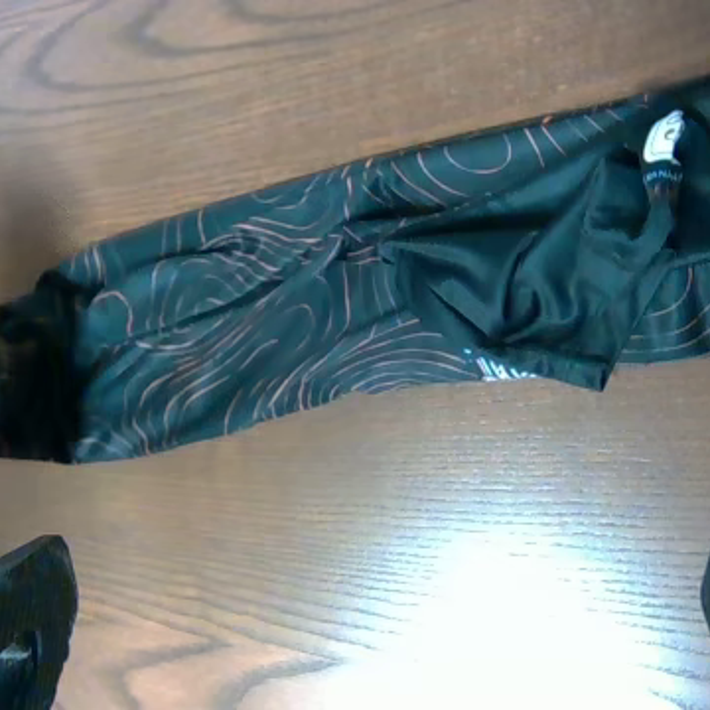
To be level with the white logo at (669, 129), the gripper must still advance 0.229 m.
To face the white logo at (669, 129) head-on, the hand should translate 0.126 m right and 0.044 m up.
